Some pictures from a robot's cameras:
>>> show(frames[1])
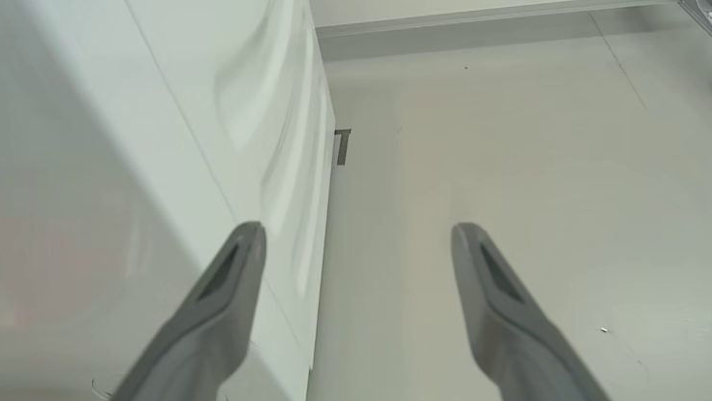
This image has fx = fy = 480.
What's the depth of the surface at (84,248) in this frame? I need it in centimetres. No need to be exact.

24 centimetres

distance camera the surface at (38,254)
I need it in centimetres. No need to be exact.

24 centimetres

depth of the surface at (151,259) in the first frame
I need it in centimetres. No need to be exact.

25 centimetres

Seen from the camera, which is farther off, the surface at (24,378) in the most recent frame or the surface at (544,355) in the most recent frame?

the surface at (24,378) in the most recent frame

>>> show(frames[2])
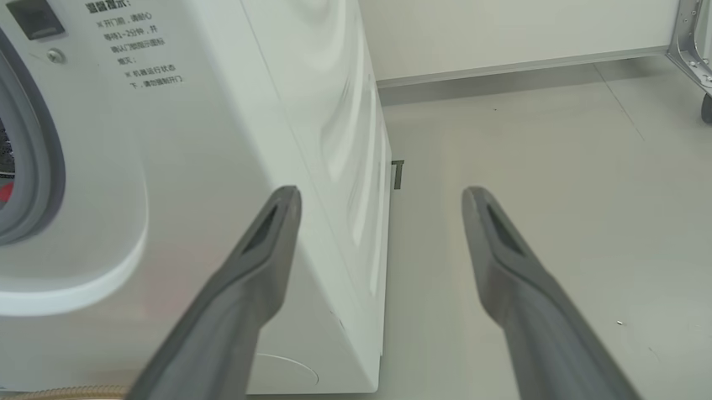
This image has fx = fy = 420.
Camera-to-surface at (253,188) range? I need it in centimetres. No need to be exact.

26 centimetres

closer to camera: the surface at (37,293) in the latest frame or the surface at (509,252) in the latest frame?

the surface at (509,252) in the latest frame

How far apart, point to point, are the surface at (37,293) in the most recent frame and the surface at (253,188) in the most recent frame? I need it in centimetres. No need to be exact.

29 centimetres

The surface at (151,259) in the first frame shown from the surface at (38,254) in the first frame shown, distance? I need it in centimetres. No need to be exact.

6 centimetres

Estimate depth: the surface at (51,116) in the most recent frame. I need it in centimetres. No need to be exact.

26 centimetres

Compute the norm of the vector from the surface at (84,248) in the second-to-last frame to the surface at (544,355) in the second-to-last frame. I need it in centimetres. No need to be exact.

24 centimetres

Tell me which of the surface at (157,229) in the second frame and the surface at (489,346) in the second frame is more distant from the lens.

the surface at (489,346) in the second frame

